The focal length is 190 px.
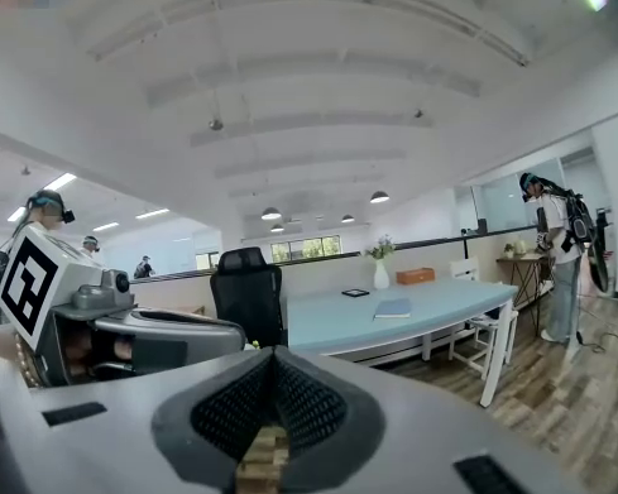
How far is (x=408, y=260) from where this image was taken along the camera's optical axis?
1528 millimetres

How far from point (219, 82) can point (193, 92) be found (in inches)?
15.78

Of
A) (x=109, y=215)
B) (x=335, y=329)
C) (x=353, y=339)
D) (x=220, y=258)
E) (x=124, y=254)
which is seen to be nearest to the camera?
(x=353, y=339)

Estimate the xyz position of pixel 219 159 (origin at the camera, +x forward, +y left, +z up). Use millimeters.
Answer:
(3871, 2007, 2046)

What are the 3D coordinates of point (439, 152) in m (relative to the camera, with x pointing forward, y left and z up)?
(3.950, -3.123, 2.214)

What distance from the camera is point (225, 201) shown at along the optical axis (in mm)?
4950

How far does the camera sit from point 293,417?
0.076 metres

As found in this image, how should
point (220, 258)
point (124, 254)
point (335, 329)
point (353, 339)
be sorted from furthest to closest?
point (124, 254) > point (220, 258) > point (335, 329) > point (353, 339)

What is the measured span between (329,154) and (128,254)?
6.594m

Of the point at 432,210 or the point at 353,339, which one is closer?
the point at 353,339

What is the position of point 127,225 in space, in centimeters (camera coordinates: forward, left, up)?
(426.3, 551.5, 72.9)

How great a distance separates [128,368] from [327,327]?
28.32 inches

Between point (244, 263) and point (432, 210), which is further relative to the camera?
point (432, 210)

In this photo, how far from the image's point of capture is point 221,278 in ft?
4.013

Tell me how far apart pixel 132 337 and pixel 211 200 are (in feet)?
16.546

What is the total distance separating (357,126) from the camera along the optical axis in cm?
376.0

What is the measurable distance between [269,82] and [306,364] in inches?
133.68

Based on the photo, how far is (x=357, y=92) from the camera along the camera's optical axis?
9.275ft

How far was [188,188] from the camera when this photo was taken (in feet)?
11.286

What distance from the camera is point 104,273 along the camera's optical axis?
0.104 meters

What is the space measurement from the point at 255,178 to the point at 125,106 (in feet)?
11.294

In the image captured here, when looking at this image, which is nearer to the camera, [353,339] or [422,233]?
[353,339]

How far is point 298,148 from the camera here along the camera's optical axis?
13.769 feet
